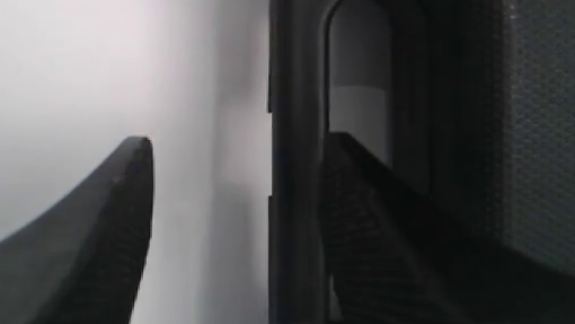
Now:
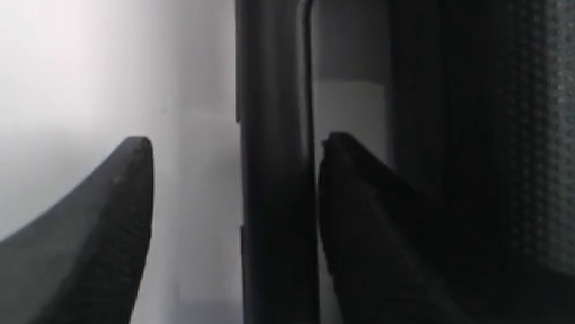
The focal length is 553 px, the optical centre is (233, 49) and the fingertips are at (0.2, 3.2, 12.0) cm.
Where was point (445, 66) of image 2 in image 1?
[433, 73]
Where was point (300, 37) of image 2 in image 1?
[321, 49]
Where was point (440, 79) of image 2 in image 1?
[429, 84]
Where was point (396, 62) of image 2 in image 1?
[397, 72]
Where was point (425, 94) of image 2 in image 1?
[418, 96]
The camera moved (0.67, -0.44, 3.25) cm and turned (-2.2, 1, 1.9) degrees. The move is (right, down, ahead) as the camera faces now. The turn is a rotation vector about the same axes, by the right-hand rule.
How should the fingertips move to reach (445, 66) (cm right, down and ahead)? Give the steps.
Same point in image 1: (433, 73)
Lens distortion: small
With the camera's turn undone = (433, 73) rotated by (2.2, -1, -1.9) degrees = (422, 45)
Disparity in x = 422 - 445 = -23 px
Pixels from centre = 422 - 233 = 189 px
Depth = (focal length × move right - pixels from centre × move ahead) / disparity = (553 × 0.67 - 189 × 3.25) / (-23) = (370.51 - 614.25) / (-23) = -243.74 / (-23) = 10.6 cm
Right of the camera = (x - centre x) × depth / focal length = (445 - 233) × 10.6 / 553 = 4.1 cm
Down from the camera = (y - centre y) × depth / focal length = (66 - 49) × 10.6 / 553 = 0.3 cm
Offset = (right, down, depth) - fingertips = (4.1, 0.3, 10.6) - (0.2, 3.2, 12.0) = (3.9, -2.9, -1.4) cm
Between the fingers? no
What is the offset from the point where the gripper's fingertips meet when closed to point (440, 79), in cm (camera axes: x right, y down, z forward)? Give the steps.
Same point in image 1: (429, 84)
Lens distortion: small
With the camera's turn undone = (429, 84) rotated by (2.2, -1, -1.9) degrees = (419, 56)
Disparity in y = 56 - 79 = -23 px
Pixels from centre = 56 - 49 = 7 px
Depth = (focal length × move down - pixels from centre × move ahead) / disparity = (553 × (-0.44) - 7 × 3.25) / (-23) = (-243.32 - 22.75) / (-23) = -266.07 / (-23) = 11.6 cm
Right of the camera = (x - centre x) × depth / focal length = (440 - 233) × 11.6 / 553 = 4.3 cm
Down from the camera = (y - centre y) × depth / focal length = (79 - 49) × 11.6 / 553 = 0.6 cm
Offset = (right, down, depth) - fingertips = (4.3, 0.6, 11.6) - (0.2, 3.2, 12.0) = (4.1, -2.6, -0.4) cm
Between the fingers? no
